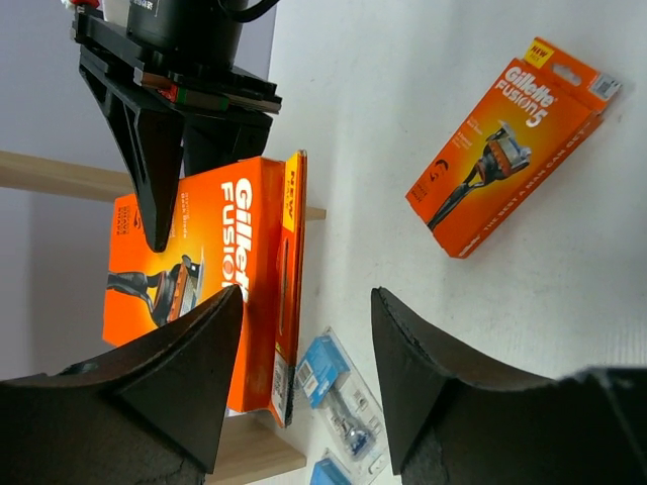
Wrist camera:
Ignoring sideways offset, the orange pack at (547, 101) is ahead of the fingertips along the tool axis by 23.8 centimetres.
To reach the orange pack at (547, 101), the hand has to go right.
